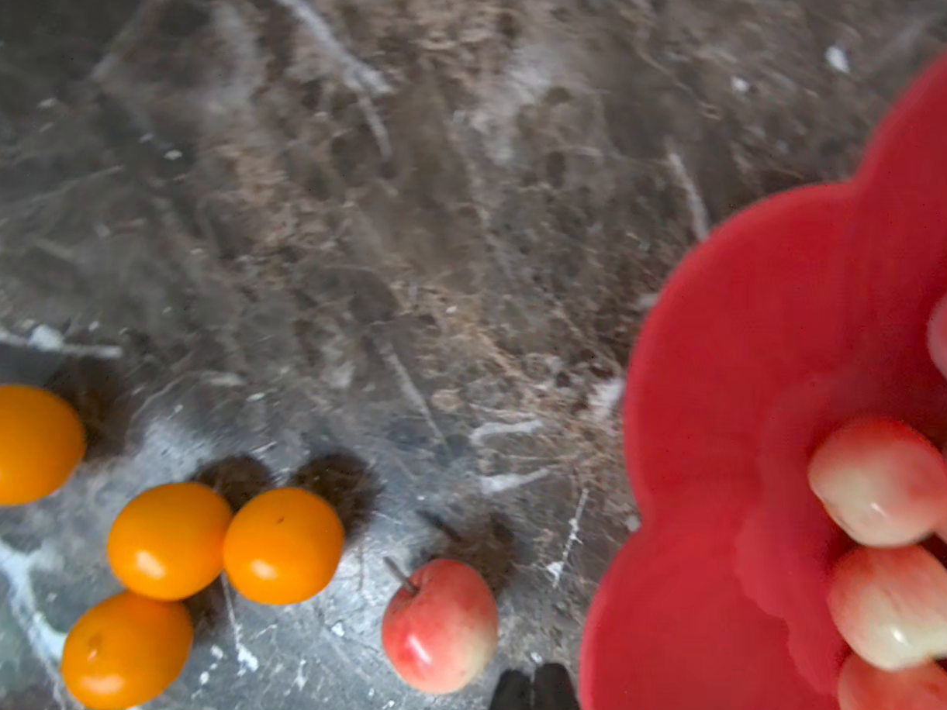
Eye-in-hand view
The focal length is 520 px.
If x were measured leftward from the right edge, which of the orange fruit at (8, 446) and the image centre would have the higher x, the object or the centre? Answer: the object
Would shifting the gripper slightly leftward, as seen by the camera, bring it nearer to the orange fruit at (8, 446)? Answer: yes
